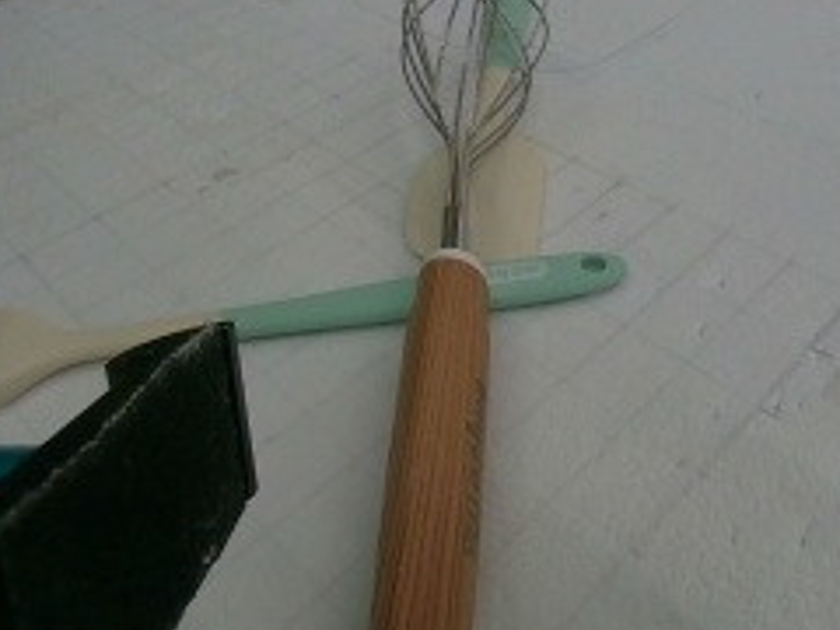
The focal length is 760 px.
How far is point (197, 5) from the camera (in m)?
0.35
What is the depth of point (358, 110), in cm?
27.4
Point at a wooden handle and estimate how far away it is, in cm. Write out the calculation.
Position in the image: (428, 519)
Opposite edges: (386, 492), (477, 500)
Span in the image = sqrt((477 - 386)**2 + (500 - 492)**2) = 91 px
Physical span ~ 1.7 cm
Distance = focal length * physical span / span in the image = 760 * 1.7 / 91 = 14.2 cm
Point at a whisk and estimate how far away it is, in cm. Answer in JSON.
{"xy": [477, 29], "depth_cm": 31.1}
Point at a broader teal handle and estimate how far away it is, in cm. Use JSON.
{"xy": [547, 278], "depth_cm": 19.6}
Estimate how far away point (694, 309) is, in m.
0.20
